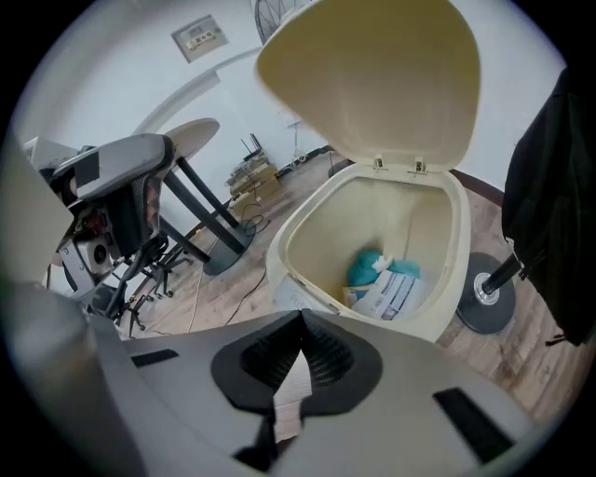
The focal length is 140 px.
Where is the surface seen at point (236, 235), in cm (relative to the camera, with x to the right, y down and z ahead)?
(-58.3, -4.5, 124.8)

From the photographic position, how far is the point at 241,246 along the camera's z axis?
1.06 meters

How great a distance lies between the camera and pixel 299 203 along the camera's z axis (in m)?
1.16

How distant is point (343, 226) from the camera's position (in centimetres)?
31.2

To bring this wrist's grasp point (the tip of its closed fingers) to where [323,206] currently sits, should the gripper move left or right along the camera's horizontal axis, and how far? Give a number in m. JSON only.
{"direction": "right", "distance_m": 0.051}

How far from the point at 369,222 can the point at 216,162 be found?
6.479 feet

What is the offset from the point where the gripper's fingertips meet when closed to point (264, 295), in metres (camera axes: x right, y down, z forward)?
(-0.171, 0.236, 0.594)

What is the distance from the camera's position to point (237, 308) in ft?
2.34

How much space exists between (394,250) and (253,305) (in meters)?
0.68

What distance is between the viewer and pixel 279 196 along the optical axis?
4.661 feet

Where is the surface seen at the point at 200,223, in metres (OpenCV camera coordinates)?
(-1.497, -0.258, 1.906)

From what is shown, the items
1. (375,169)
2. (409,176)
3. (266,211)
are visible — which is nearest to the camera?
(409,176)

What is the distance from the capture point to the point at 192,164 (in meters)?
1.45

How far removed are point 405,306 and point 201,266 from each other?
1.50 metres

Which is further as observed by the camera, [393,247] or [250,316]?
[250,316]

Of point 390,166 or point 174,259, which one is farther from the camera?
point 174,259

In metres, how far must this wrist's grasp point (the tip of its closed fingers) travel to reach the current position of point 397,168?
0.27

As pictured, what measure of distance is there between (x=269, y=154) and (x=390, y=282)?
6.344 feet

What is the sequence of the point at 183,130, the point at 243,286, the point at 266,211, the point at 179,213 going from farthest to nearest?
the point at 179,213 > the point at 266,211 > the point at 243,286 > the point at 183,130

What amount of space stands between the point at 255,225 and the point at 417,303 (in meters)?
1.19

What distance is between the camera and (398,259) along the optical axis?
1.206 feet

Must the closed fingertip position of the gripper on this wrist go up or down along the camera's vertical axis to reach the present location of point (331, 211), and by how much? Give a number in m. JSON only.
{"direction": "up", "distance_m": 0.108}

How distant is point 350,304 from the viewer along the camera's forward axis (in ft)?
1.22

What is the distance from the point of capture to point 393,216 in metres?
0.30

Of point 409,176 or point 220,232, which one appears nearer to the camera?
point 409,176

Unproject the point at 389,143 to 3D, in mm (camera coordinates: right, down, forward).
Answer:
(151, -161, 188)

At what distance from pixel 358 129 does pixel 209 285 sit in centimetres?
122.0
